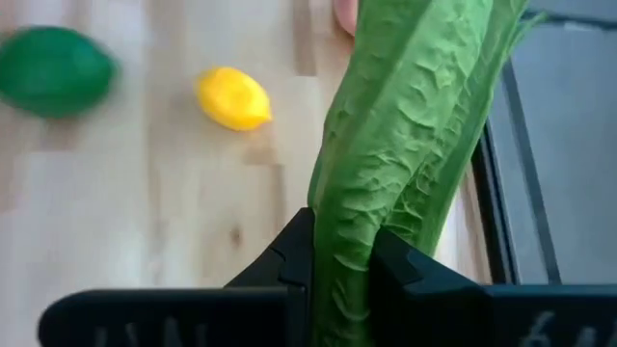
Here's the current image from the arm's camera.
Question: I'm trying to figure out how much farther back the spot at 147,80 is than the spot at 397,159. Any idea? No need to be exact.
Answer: Depth-wise, the spot at 147,80 exceeds the spot at 397,159 by 22 cm.

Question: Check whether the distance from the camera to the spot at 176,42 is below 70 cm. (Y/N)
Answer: Y.

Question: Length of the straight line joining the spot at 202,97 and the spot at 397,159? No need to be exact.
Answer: The distance of the spot at 202,97 from the spot at 397,159 is about 24 cm.

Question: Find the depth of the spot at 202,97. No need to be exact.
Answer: Seen from the camera, the spot at 202,97 lies at a depth of 29 cm.

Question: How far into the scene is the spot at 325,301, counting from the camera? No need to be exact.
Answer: The spot at 325,301 is at a depth of 8 cm.

